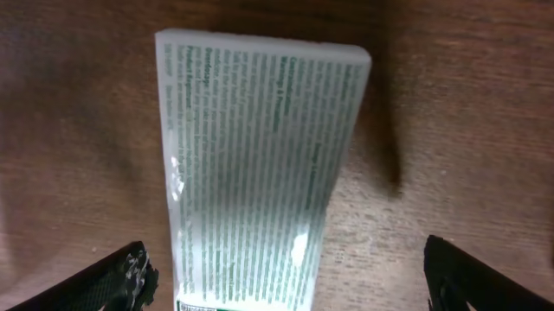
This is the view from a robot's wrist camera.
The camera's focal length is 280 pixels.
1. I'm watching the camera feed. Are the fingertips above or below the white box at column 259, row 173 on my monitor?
below
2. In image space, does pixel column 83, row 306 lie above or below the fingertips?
below
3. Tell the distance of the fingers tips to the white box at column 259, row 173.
approximately 0.037 metres
